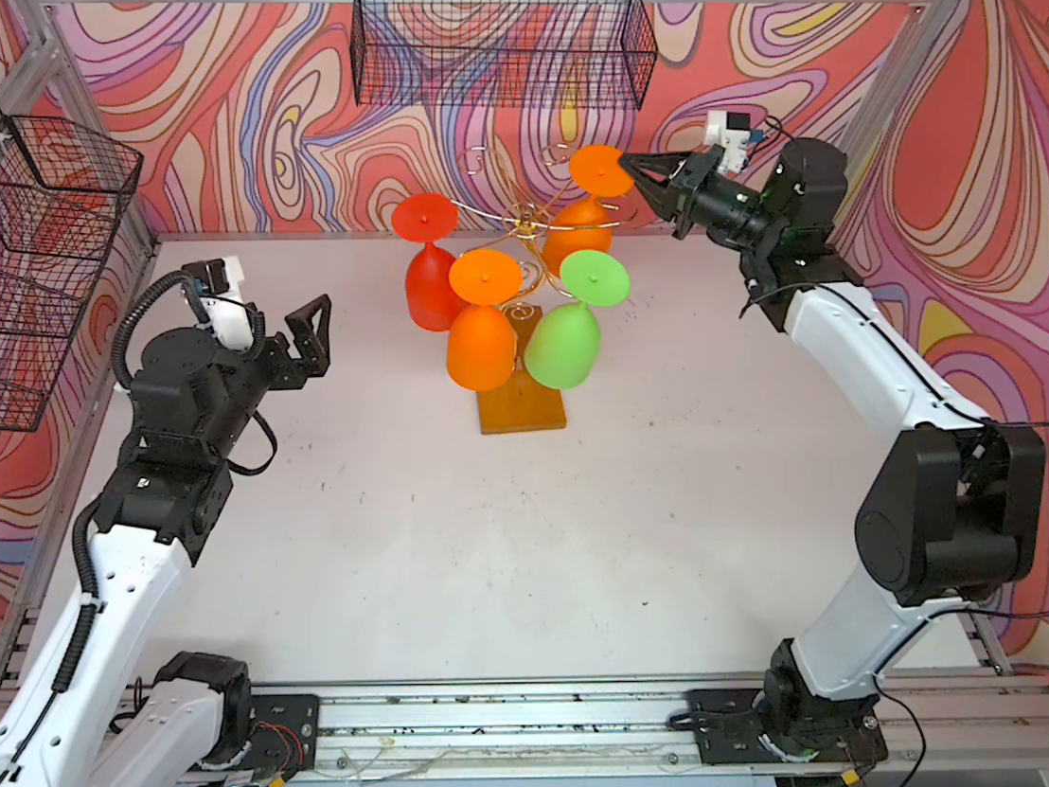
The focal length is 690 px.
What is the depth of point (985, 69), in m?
0.875
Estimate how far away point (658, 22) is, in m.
1.003
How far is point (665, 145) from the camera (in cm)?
116.1
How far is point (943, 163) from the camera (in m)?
0.892
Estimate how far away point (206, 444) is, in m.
0.558
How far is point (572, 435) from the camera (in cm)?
99.0
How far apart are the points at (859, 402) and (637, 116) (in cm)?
68.2
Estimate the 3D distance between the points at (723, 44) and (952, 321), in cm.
49.4
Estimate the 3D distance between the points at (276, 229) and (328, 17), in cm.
42.0
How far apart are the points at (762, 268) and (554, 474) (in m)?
0.415
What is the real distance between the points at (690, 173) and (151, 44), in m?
0.771
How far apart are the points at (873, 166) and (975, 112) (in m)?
0.236
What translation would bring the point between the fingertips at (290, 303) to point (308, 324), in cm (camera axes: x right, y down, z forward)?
3.7, 1.9, -9.0
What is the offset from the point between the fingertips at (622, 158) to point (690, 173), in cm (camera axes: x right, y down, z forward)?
5.0, 3.2, -7.9
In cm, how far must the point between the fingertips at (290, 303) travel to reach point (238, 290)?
10.9
